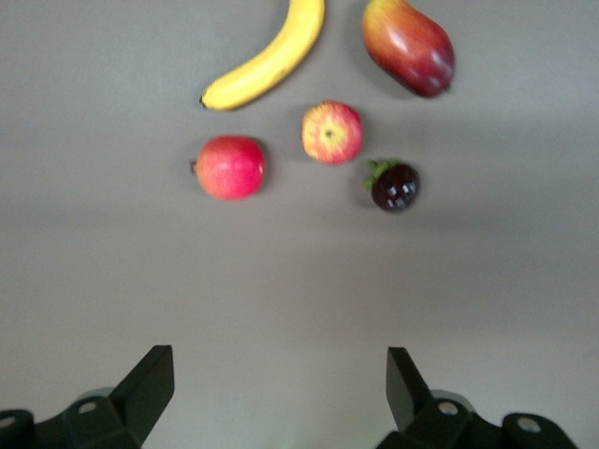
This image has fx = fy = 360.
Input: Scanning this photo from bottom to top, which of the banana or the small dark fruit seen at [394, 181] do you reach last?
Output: the banana
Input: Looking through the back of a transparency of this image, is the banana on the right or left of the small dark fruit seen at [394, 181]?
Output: right
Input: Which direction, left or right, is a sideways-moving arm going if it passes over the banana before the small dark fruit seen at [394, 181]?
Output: right
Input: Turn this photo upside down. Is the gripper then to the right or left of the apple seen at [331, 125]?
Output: right
